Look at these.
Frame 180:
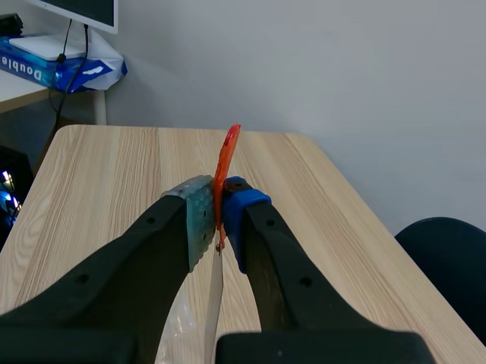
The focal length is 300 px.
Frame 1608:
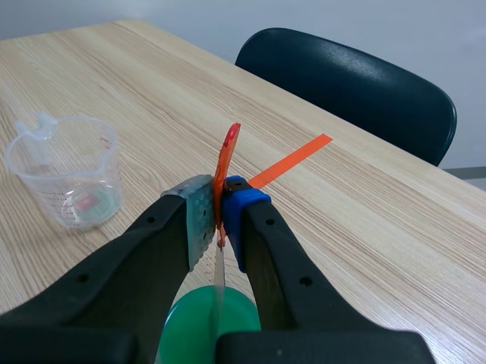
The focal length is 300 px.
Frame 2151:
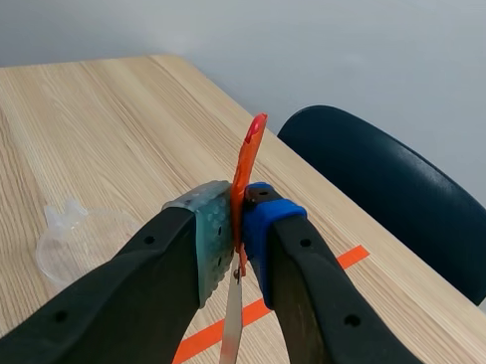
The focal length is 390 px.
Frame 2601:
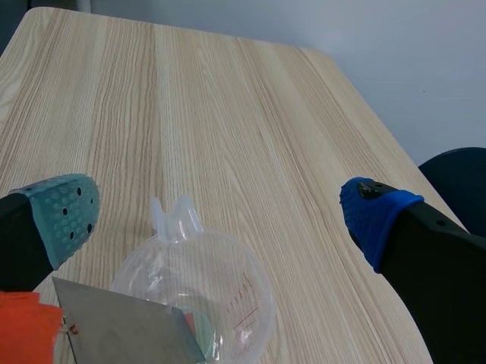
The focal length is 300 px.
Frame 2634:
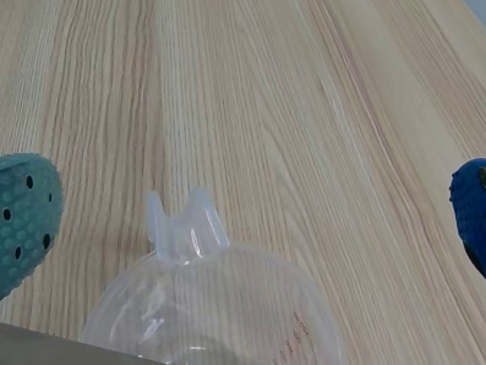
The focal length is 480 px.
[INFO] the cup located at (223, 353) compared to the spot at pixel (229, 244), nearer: spot at pixel (229, 244)
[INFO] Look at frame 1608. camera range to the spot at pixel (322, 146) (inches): 17
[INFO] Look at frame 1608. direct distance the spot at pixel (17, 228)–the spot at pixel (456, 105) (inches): 53
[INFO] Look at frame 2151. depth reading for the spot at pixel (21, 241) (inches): 18
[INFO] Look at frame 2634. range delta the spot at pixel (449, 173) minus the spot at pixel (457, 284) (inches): 3
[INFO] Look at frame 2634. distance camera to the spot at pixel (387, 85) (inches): 17
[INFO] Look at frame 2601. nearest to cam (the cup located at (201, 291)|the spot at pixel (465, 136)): cup located at (201, 291)
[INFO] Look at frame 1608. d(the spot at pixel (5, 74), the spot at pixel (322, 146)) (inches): 22
